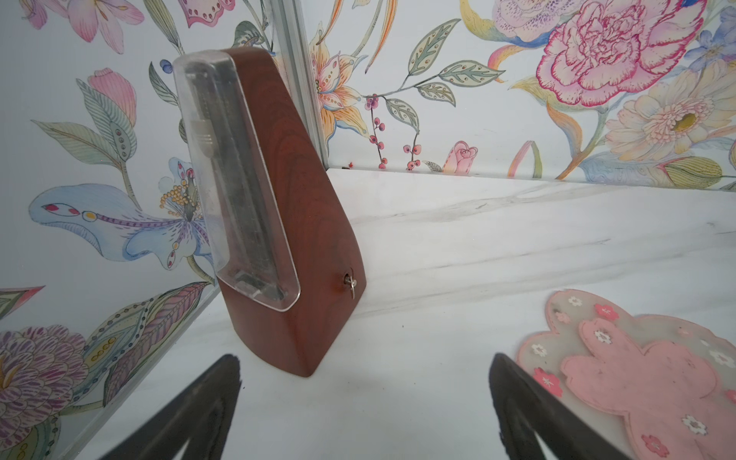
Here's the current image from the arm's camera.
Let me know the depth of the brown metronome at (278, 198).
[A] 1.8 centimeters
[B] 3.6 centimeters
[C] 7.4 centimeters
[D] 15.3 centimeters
D
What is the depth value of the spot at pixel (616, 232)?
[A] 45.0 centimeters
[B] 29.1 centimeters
B
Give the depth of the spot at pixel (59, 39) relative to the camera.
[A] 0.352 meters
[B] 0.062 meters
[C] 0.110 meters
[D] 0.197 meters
D
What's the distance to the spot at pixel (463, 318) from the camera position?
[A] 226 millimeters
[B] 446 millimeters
A
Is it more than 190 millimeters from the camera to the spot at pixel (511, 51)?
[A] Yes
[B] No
A
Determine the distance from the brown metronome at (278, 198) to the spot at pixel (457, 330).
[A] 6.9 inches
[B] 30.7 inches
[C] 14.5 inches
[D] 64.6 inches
A
